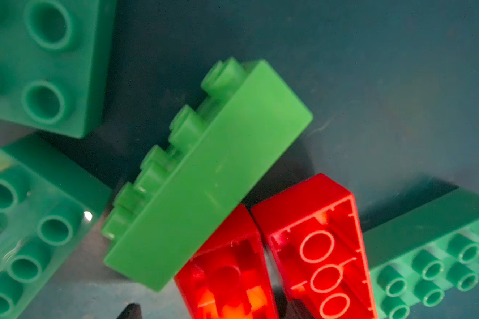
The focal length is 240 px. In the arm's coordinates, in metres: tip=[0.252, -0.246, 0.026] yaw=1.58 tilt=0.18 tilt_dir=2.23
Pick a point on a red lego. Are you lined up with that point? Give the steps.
Red lego: at (228, 292)
Where the gripper would land: (210, 304)
Error right in the picture ≈ 0.006 m
Error up in the picture ≈ 0.011 m
Picture right, in the arm's axes = (cos(yaw), sin(yaw)) = (cos(1.58), sin(1.58)) = (-0.009, 1.000)
Picture up, in the arm's axes = (-sin(yaw), cos(yaw)) = (-1.000, -0.009)
Move = error right × picture right + error up × picture up = 0.006 × (-0.009, 1.000) + 0.011 × (-1.000, -0.009) = (-0.011, 0.006) m
New position = tip + move = (0.252, -0.246) + (-0.011, 0.006) = (0.241, -0.240) m
Distance to move = √((-0.011)² + 0.006²) = 0.013 m
Lined up (within 0.02 m)? 0.013 < 0.02, so yes
